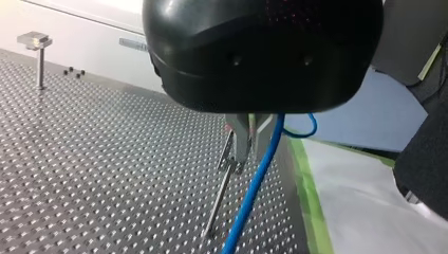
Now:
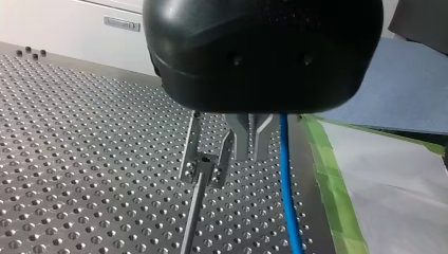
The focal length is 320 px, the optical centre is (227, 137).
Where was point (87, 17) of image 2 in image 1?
[105, 38]
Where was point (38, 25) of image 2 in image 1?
[61, 42]
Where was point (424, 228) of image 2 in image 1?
[369, 217]
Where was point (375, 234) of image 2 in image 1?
[333, 218]
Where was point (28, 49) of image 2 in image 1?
[70, 69]
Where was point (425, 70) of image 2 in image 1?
[388, 98]
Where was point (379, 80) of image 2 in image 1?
[350, 106]
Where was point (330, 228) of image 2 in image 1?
[302, 211]
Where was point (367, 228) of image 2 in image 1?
[328, 213]
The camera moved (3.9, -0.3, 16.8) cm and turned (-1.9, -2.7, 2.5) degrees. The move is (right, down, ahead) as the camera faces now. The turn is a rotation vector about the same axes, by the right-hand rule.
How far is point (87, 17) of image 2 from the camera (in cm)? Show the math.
Same point in image 1: (105, 38)
Lens distortion: small
Corrected for the turn = (105, 38) rotated by (1.9, 2.7, -2.5) degrees = (116, 33)
Disparity in x = 116 - 87 = 29 px
Pixels from centre = 116 - 227 = -111 px
Depth = (focal length * move right - pixels from centre * move ahead) / disparity = (320 * 3.9 - (-111) * 16.8) / 29 = (1248 - (-1864.8)) / 29 = 3112.8 / 29 = 107.3 cm
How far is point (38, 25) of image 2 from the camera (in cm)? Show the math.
Same point in image 1: (61, 42)
Lens distortion: small
Corrected for the turn = (61, 42) rotated by (1.9, 2.7, -2.5) degrees = (74, 40)
Disparity in x = 74 - 38 = 36 px
Pixels from centre = 74 - 227 = -153 px
Depth = (focal length * move right - pixels from centre * move ahead) / disparity = (320 * 3.9 - (-153) * 16.8) / 36 = (1248 - (-2570.4)) / 36 = 3818.4 / 36 = 106.1 cm
